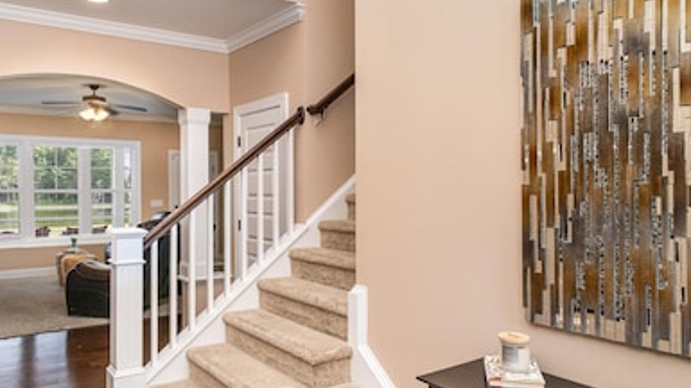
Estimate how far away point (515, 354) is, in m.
1.693
